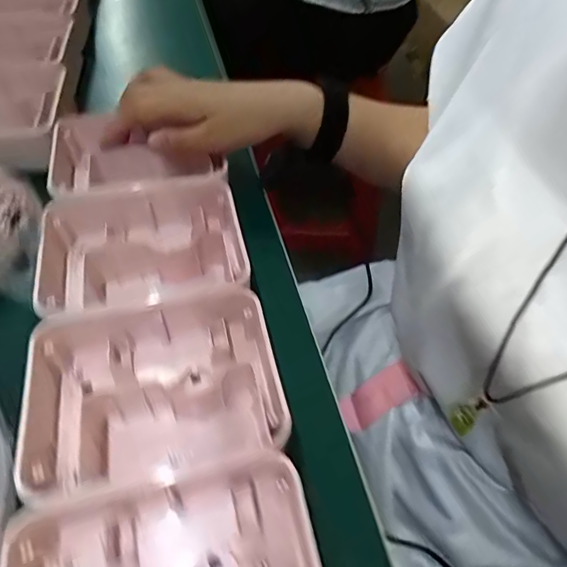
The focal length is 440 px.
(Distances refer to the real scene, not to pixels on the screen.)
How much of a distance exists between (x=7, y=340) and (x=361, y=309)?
0.291 m

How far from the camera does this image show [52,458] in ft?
0.750

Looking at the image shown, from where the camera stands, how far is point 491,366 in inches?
9.64

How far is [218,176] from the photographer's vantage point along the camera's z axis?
320mm

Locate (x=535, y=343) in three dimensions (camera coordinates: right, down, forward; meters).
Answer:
(0.125, 0.030, 0.216)

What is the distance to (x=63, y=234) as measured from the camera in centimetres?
31.0

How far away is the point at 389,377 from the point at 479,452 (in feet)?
0.271

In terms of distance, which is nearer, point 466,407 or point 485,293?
point 485,293

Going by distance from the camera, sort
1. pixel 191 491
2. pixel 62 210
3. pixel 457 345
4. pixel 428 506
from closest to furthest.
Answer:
pixel 191 491
pixel 457 345
pixel 62 210
pixel 428 506

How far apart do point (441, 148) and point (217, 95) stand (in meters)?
0.164

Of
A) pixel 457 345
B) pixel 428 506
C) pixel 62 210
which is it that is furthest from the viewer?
pixel 428 506

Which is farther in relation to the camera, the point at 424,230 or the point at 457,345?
the point at 424,230

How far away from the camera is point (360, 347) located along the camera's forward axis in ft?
1.303

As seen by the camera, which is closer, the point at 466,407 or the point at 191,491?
the point at 191,491

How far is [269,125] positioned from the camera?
33.2 cm

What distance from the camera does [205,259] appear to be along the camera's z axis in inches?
12.07

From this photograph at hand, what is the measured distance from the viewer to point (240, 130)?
1.065ft

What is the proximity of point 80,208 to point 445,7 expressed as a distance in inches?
86.43

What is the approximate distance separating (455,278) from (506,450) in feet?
0.381

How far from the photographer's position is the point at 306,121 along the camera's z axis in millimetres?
340

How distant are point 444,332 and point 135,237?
23.3cm

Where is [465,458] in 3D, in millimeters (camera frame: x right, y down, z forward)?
(133, 128, 319)

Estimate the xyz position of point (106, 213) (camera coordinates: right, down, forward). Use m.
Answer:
(-0.128, -0.050, 0.314)
